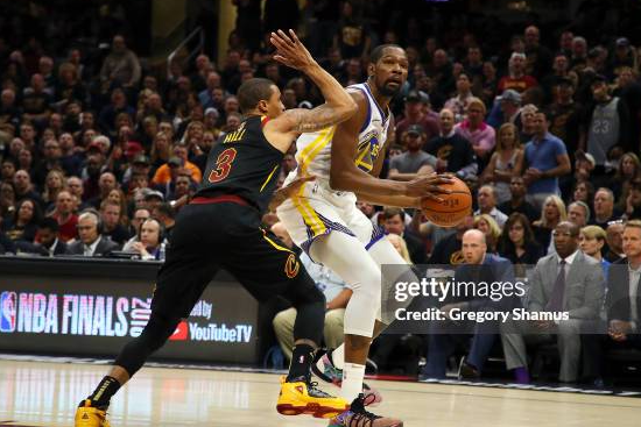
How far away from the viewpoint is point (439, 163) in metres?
13.3

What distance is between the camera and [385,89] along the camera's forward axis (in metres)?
7.04

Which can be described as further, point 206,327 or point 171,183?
point 171,183

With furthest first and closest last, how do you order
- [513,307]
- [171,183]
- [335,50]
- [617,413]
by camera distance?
[335,50] > [171,183] > [513,307] > [617,413]

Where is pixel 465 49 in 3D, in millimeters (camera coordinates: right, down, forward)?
(2152, -2437, 18004)

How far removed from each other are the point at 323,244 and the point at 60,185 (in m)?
9.04

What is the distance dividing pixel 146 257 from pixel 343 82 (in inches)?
242

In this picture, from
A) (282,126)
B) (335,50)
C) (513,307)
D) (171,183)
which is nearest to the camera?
(282,126)

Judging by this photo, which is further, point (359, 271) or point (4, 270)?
point (4, 270)

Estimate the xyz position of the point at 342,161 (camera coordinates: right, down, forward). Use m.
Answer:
(0.12, -0.29, 6.82)

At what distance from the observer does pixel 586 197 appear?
1245 cm

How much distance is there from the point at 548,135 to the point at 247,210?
745 centimetres

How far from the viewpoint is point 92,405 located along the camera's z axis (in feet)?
20.8

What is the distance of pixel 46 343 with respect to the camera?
11650 millimetres

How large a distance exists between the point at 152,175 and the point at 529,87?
16.2 ft

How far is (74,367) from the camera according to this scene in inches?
416

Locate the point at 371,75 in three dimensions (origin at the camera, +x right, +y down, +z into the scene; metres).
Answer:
(0.30, -0.82, 7.15)

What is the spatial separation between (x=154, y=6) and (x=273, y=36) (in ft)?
59.7

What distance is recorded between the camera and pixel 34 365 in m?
10.6

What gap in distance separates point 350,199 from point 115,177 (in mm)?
9349

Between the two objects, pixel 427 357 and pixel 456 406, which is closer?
pixel 456 406

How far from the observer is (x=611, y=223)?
432 inches

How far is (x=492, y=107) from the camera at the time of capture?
1562cm
